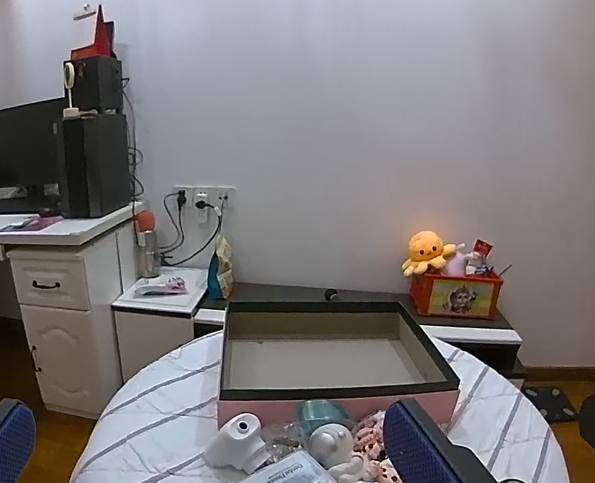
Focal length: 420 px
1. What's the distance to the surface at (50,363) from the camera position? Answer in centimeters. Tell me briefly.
In this image, the depth of the surface at (50,363) is roughly 127.0 centimeters.
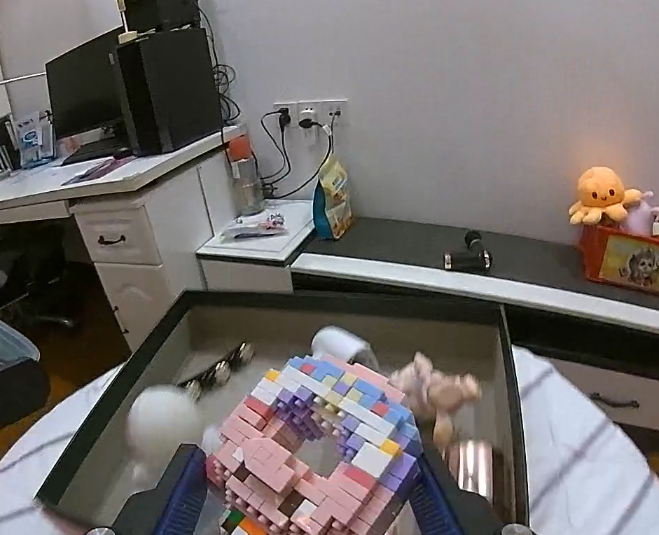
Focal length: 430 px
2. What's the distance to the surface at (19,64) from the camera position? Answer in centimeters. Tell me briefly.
In this image, the depth of the surface at (19,64) is roughly 162.7 centimeters.
